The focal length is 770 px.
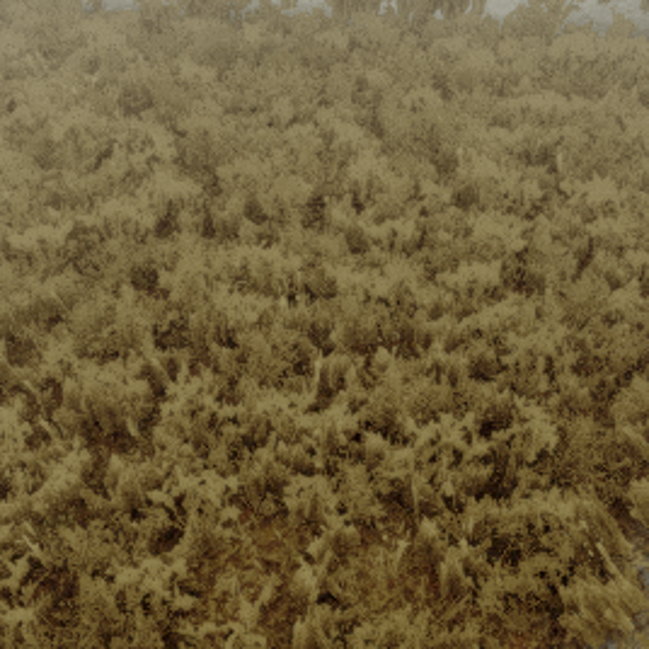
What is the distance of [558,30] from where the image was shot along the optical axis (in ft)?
40.3

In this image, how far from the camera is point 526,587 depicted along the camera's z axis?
4.89 m

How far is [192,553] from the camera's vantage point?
5.28m

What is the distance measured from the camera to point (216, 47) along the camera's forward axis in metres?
10.6

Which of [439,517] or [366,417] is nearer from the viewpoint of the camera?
[439,517]

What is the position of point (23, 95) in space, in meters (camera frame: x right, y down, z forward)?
(-3.77, -2.92, 9.83)

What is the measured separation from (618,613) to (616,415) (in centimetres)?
170

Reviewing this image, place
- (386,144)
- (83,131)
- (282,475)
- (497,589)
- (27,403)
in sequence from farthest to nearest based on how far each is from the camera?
(386,144) → (83,131) → (27,403) → (282,475) → (497,589)

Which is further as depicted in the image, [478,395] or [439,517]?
[478,395]

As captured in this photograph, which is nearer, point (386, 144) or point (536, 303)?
point (536, 303)

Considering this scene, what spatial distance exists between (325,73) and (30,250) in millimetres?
5087

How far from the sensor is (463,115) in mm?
9335

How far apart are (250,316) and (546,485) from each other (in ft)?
8.72

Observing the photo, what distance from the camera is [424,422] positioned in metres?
5.97

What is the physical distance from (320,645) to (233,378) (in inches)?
95.7

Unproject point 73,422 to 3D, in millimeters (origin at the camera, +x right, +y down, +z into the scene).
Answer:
(-1850, 702, 6037)

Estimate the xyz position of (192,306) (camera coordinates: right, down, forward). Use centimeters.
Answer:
(-115, -19, 698)

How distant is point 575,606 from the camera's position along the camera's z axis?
4817mm

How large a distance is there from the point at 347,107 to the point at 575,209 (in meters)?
3.39

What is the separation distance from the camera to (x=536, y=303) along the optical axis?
647 centimetres

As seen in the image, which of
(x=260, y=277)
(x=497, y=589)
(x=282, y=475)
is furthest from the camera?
(x=260, y=277)

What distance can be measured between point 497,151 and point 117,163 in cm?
425

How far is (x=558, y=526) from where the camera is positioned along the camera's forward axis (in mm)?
5256
